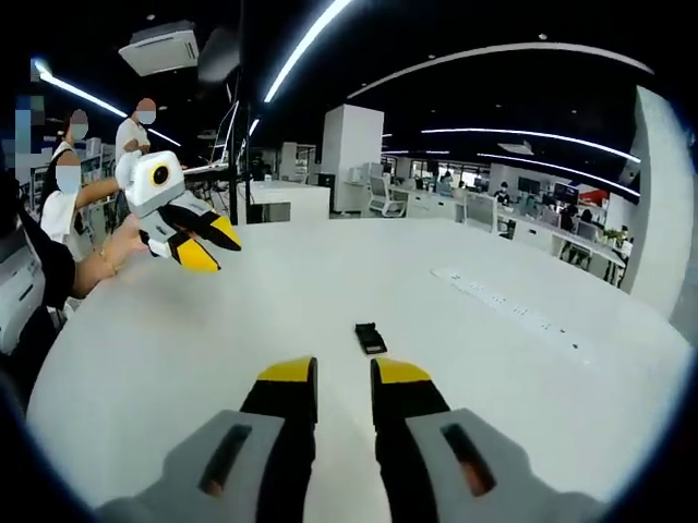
The spot at (478, 222) appears at a camera distance of 211.4 cm.
The spot at (376, 192) has a depth from the camera of 347.2 cm.
The z-distance from the camera to the spot at (350, 356) is 19.0 cm.
The spot at (518, 134) is at a depth of 312.1 cm.
In this photo, of the spot at (303, 265) and the spot at (494, 341), the more distant one is the spot at (303, 265).
The depth of the spot at (204, 312) is 22.4 cm.
The distance separating the spot at (350, 356) and the spot at (303, 265) is roughly 21.8 cm.
